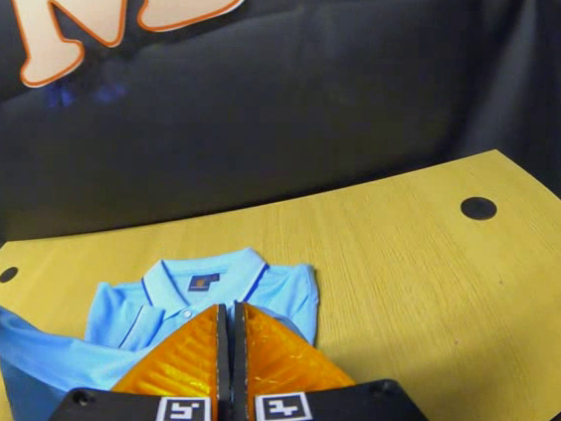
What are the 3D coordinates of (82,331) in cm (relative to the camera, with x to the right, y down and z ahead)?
(-25.4, 19.9, 34.0)

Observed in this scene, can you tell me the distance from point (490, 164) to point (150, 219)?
24.82 inches

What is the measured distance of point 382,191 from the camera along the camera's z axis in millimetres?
501

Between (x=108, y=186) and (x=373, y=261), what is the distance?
16.83 inches

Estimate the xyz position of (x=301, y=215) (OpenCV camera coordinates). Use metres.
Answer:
(0.034, 0.009, 0.494)

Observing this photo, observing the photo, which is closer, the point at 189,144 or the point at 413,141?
the point at 189,144

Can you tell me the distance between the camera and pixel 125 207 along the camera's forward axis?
50.7 cm

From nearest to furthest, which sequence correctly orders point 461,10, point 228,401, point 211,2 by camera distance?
point 228,401 → point 211,2 → point 461,10

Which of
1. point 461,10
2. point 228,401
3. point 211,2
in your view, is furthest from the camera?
point 461,10

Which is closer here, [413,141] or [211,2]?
[211,2]

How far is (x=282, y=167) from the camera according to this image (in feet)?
1.637

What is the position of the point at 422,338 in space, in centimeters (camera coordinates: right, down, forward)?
(14.8, 15.1, 27.7)

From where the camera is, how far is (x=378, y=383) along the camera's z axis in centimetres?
7.6

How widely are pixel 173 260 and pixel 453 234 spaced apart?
0.401 m

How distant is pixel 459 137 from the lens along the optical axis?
1.714 ft

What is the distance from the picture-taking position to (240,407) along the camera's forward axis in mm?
75

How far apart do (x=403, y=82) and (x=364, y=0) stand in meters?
0.154

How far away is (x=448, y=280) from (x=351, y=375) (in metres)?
0.164

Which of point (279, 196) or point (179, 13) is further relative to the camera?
point (279, 196)

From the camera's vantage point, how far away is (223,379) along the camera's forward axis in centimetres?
8.8

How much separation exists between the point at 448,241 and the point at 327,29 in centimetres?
36.1

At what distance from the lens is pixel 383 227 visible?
43.3cm

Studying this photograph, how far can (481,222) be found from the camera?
385 millimetres
